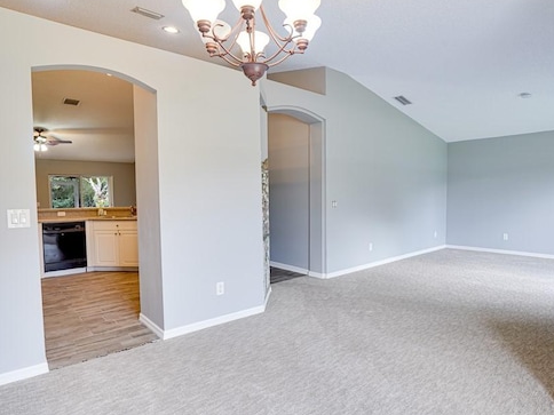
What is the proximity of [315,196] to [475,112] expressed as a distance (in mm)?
3302

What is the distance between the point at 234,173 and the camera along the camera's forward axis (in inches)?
144

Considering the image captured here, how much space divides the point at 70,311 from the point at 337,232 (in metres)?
3.59

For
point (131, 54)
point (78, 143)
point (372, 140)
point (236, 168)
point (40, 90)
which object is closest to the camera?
point (131, 54)

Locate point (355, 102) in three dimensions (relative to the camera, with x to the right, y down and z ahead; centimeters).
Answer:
(123, -164, 571)

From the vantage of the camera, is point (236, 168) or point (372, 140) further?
point (372, 140)

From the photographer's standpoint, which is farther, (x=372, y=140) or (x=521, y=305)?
(x=372, y=140)

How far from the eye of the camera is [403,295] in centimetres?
447

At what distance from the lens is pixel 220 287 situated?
11.8 ft

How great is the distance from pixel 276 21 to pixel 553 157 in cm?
616

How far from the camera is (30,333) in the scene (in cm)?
261

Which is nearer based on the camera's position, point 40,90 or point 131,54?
point 131,54

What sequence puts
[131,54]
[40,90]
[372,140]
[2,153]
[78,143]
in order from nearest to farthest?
[2,153], [131,54], [40,90], [372,140], [78,143]

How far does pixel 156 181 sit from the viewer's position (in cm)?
322

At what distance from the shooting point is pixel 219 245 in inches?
140

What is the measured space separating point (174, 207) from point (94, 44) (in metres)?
1.39

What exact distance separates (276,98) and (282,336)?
9.18 ft

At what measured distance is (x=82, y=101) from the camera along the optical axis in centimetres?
553

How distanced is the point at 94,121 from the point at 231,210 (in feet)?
14.8

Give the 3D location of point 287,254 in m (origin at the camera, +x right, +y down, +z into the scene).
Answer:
(0.18, 0.78, 6.03)

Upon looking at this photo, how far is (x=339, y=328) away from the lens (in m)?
3.40

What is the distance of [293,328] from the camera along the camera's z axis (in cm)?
343

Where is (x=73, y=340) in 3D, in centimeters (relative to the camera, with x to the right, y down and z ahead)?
(-179, 117, 322)
